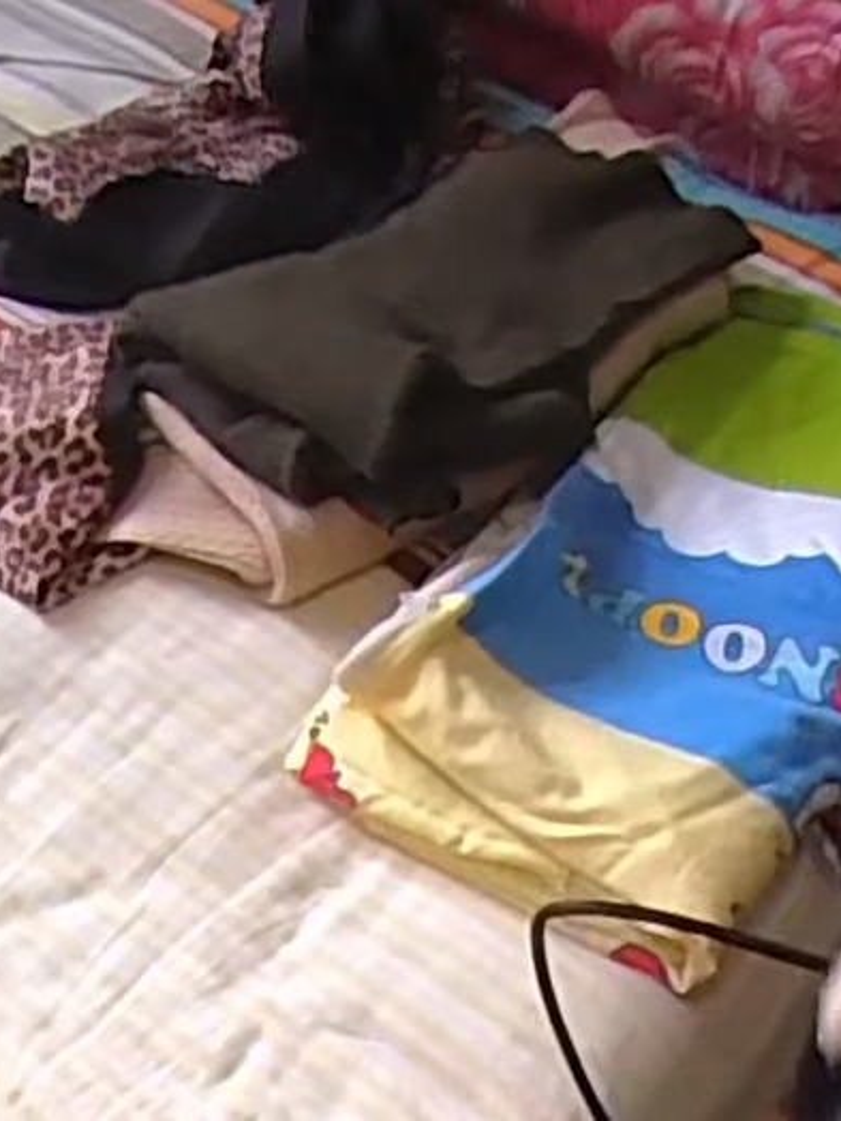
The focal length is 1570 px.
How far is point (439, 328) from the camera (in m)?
0.757
